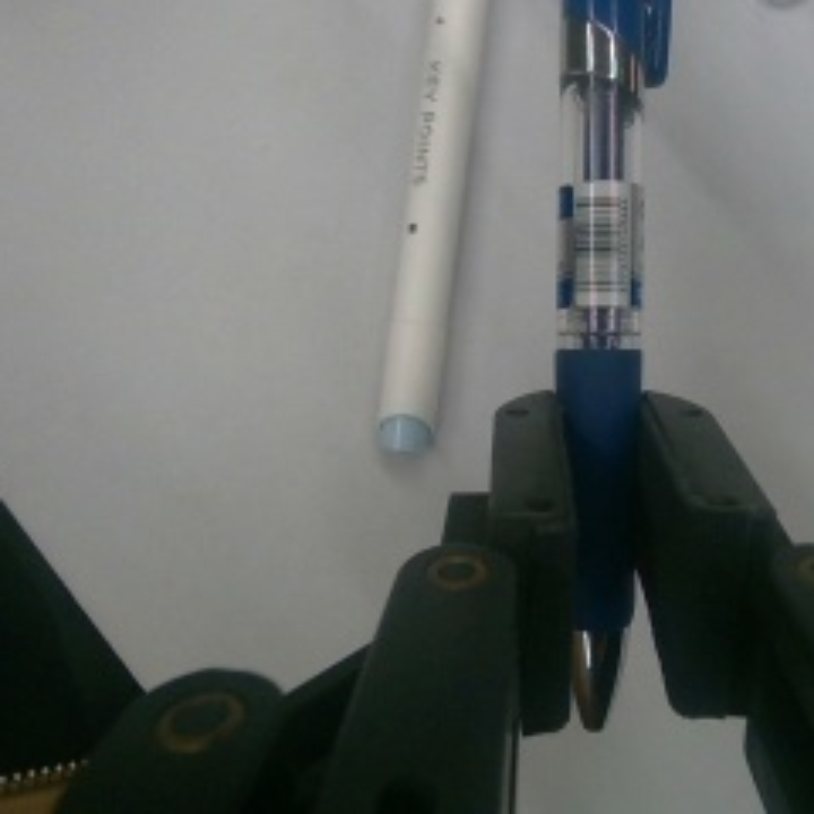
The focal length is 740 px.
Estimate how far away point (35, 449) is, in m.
0.170
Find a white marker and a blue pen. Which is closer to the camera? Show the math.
White marker: at (408, 415), depth ≈ 16.0 cm
Blue pen: at (608, 133), depth ≈ 8.2 cm
Comparison: 8.2 < 16.0
Closer: blue pen
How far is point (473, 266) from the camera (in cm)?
17.3
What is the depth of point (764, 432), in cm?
17.1
